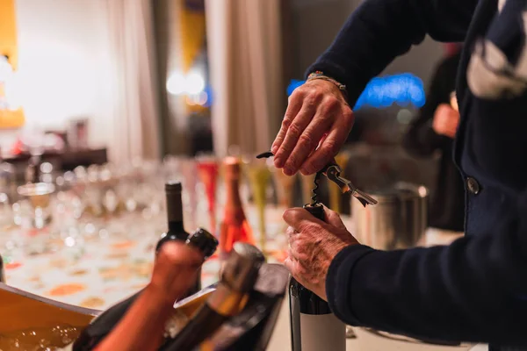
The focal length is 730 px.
In this photo, of the sleeve cuff at pixel (343, 281) and the wine bottle at pixel (176, 224), the more distant one is the wine bottle.
Comparing the metal corkscrew lever and the metal ice bucket at pixel (393, 217), the more distant object is the metal ice bucket.
Depth-wise, of the surface at (477, 261) and the surface at (407, 37), the nearer is the surface at (477, 261).
